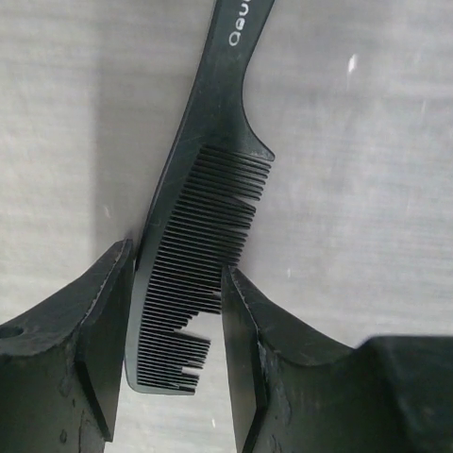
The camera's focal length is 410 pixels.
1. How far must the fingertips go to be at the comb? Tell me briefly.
2.3 centimetres from the fingertips.
